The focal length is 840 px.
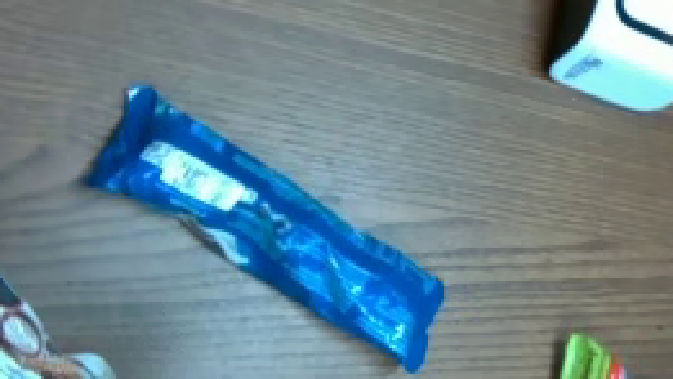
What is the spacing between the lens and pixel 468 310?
0.498 metres

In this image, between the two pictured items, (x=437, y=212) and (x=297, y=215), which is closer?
(x=297, y=215)

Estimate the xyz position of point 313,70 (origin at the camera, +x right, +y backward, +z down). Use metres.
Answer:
(-0.011, -0.492, -0.066)

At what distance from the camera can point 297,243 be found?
0.445m

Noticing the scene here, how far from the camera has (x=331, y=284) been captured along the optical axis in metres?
0.447

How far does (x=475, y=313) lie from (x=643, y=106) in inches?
7.14

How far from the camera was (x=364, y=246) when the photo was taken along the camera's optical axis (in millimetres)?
459

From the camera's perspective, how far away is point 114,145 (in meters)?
0.441

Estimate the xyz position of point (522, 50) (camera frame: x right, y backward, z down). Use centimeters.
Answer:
(11.9, -53.2, -9.0)

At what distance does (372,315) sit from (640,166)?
0.743 ft

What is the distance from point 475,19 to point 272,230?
192 mm

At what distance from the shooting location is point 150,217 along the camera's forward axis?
0.456 meters

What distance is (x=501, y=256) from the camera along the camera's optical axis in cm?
50.8

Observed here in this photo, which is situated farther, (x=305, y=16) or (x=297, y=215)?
(x=305, y=16)

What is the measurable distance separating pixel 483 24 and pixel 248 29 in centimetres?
14.4

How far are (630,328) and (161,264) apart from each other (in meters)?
0.294

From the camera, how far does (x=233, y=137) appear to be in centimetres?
47.4

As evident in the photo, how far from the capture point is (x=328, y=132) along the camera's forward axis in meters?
0.489

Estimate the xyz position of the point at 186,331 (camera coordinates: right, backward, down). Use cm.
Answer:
(-7.4, -45.3, 7.3)

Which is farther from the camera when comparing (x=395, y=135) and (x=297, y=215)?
(x=395, y=135)

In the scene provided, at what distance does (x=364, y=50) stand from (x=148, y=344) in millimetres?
201
